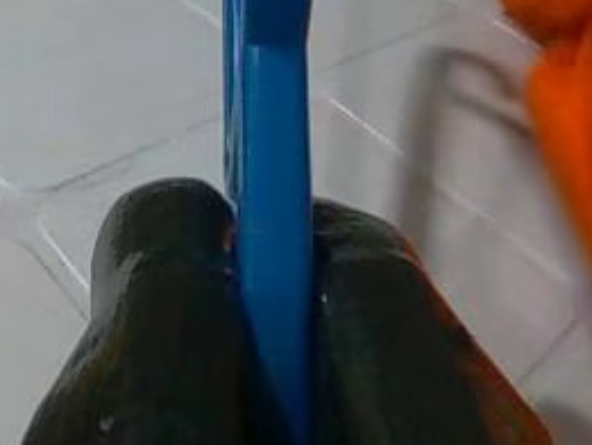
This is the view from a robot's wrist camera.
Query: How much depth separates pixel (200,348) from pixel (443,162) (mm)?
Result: 219 mm
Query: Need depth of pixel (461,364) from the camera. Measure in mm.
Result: 69 mm
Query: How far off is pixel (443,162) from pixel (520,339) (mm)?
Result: 75 mm
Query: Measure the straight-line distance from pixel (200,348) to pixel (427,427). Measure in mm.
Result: 17 mm
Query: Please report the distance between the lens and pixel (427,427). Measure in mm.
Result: 64 mm
